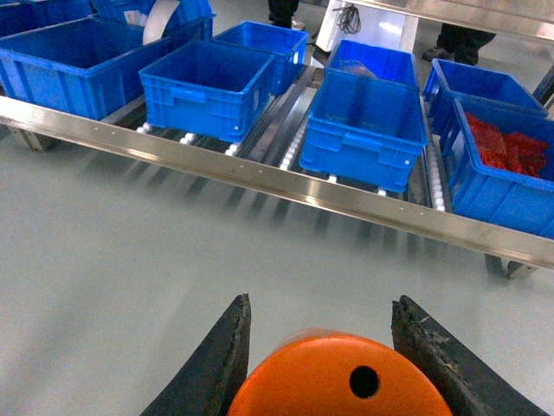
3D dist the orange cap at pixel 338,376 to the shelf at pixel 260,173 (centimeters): 97
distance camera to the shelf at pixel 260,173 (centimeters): 102
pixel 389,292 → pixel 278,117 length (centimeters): 72
